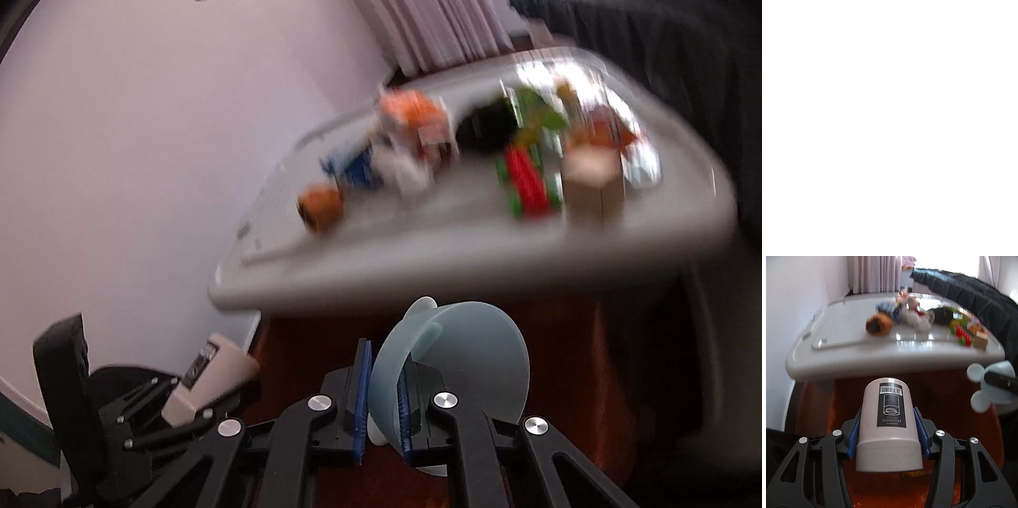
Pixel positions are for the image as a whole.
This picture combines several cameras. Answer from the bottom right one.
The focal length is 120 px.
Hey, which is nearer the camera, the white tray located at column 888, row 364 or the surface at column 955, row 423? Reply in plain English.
The white tray located at column 888, row 364 is closest.

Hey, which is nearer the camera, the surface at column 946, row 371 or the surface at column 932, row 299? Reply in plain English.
The surface at column 946, row 371 is closest.

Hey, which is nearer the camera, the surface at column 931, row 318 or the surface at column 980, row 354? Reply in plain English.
The surface at column 980, row 354 is closest.

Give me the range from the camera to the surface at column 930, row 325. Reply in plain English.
The depth is 24.9 centimeters.

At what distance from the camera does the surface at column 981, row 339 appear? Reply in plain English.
The surface at column 981, row 339 sits about 22.0 centimeters away.

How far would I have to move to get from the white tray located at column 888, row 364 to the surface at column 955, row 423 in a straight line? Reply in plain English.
Estimated: 31.5 centimeters.

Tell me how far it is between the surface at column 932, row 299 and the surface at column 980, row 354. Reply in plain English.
Roughly 40.6 centimeters.

